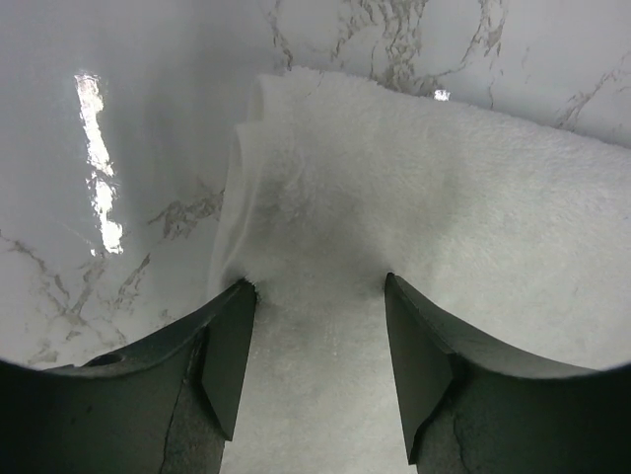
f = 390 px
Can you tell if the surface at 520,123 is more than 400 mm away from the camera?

No

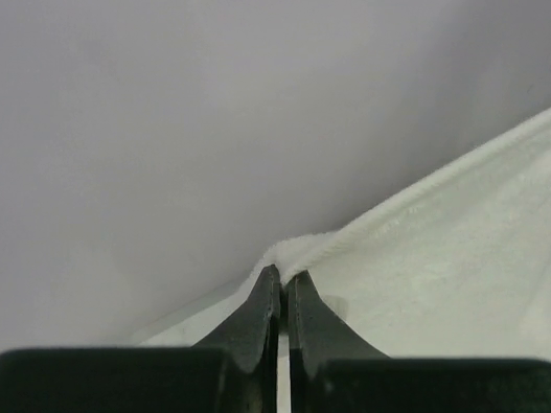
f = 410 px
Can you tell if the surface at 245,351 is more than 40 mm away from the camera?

Yes

